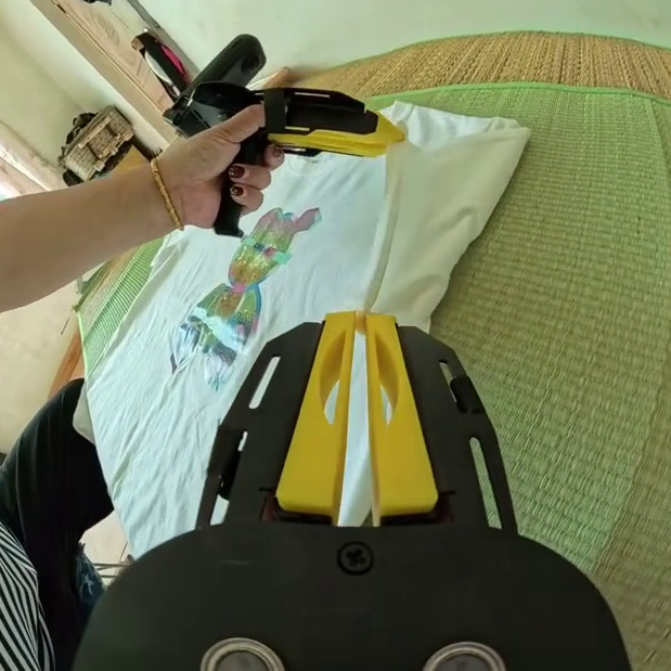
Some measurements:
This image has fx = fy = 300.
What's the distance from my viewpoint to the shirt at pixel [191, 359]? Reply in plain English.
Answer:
331 mm from the camera.
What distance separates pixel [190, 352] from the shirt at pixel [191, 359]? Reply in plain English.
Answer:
That's roughly 10 mm.
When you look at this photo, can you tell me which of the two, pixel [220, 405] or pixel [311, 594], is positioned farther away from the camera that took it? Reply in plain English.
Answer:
Pixel [220, 405] is further.
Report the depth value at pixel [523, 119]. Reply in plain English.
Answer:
Roughly 232 mm from the viewpoint.
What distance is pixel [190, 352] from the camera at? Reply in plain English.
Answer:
Pixel [190, 352] sits about 336 mm away.
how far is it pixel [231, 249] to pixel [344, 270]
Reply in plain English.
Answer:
roughly 212 mm
